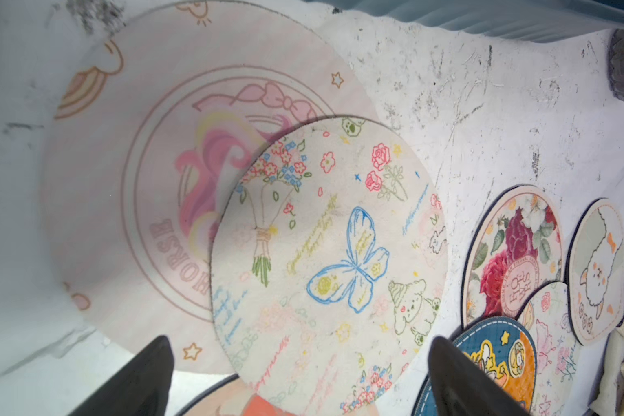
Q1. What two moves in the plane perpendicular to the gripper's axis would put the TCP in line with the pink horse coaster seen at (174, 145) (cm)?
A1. 6.2 to the left, then 5.0 up

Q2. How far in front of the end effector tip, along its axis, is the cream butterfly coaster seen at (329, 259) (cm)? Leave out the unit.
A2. 7.3

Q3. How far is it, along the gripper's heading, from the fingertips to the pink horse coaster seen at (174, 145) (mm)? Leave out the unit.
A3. 62

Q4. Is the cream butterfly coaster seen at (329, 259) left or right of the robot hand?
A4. right

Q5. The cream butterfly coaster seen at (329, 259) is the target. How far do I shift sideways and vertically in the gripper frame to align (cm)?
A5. 1.4 to the right, then 2.2 down

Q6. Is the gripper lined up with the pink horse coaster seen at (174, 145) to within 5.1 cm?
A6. no

